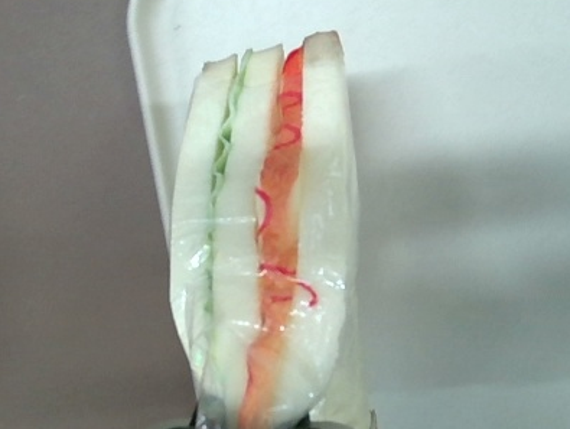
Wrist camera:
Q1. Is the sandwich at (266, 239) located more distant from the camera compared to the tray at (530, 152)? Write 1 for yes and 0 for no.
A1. 0

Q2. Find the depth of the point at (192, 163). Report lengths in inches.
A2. That's 6.4 inches.

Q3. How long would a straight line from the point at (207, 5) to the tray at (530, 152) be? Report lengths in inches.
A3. I'd say 6.0 inches.

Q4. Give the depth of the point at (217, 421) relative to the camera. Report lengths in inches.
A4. 5.0 inches from the camera.

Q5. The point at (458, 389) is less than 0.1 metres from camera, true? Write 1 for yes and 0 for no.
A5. 0

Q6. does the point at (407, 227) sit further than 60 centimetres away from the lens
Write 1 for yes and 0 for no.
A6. 0

